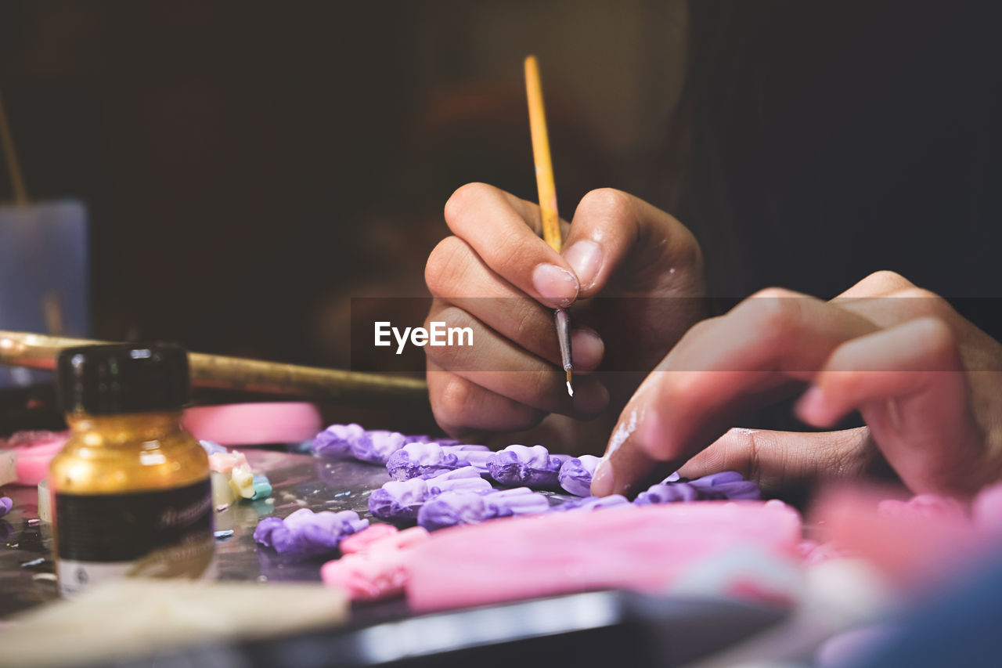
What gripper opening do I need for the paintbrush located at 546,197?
5 mm
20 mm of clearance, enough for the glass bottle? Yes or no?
no
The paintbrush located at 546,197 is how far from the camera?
358 mm
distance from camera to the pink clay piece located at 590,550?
251 mm
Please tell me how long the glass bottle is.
59 mm
